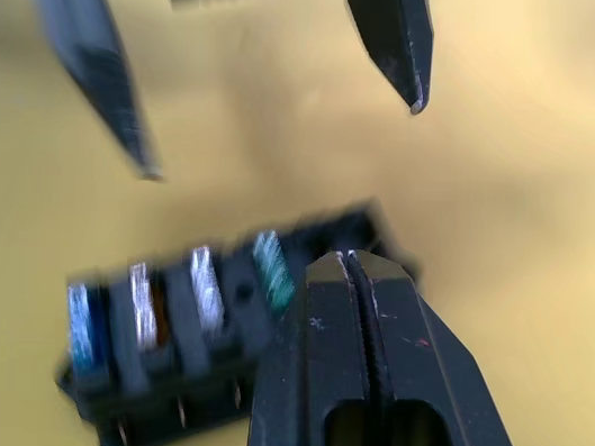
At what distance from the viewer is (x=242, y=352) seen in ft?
0.377

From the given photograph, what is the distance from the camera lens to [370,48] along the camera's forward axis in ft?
0.495

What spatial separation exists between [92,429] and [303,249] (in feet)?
0.268

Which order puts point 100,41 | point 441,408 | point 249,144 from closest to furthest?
point 441,408 < point 100,41 < point 249,144

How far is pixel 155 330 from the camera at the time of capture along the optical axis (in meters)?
0.114

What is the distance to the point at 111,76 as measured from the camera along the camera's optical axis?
4.22 inches

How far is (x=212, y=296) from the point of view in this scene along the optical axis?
0.395 feet

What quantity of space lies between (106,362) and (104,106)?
0.063 metres

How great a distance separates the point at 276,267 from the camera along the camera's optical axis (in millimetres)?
124

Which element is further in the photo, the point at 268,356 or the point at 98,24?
the point at 98,24

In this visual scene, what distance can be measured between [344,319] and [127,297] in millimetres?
78

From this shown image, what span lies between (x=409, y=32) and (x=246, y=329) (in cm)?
9.5

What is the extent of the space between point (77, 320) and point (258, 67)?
14.5cm

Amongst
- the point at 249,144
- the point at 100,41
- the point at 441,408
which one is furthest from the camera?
the point at 249,144

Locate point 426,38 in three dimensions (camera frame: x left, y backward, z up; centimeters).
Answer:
(-3.7, -12.6, 5.3)

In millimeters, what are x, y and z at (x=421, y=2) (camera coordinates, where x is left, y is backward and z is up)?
(-36, -126, 63)

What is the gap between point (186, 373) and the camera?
0.112m

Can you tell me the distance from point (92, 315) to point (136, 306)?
1.1 cm

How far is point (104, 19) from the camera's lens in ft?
0.366

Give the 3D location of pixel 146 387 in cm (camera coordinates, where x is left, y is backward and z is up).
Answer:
(3.7, -11.1, -4.1)

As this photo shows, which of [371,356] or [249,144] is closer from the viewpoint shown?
[371,356]

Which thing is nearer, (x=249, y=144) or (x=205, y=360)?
(x=205, y=360)

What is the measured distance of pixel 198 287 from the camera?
12.3 centimetres
